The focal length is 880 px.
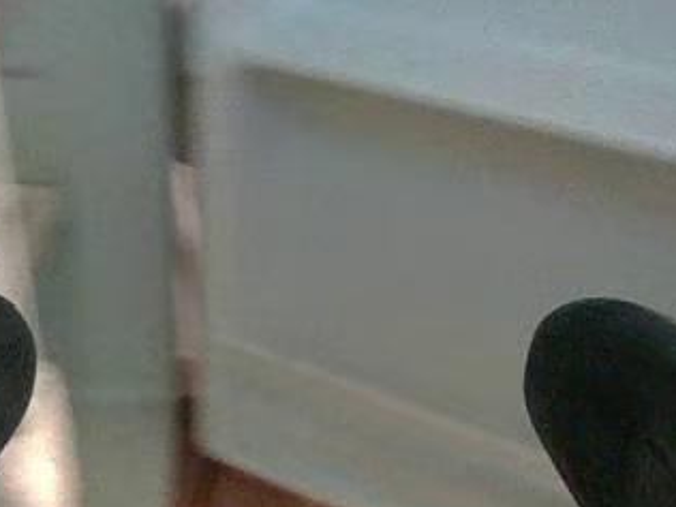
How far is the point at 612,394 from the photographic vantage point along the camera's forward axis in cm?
8.9

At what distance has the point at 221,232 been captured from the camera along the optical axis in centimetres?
63.8

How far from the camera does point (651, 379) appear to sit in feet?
0.274

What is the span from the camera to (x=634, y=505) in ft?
0.280

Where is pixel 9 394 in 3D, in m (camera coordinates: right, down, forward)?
(-0.038, 0.017, 0.098)

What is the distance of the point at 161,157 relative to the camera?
1.941 feet

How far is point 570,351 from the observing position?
98 millimetres

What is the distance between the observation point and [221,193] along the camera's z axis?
61.4 cm

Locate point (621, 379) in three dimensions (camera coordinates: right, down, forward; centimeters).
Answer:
(2.7, 1.2, 8.8)

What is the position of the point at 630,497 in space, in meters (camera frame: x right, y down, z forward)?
(0.027, 0.023, 0.086)

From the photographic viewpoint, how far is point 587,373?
0.309 feet

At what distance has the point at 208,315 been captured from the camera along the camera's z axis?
684 millimetres
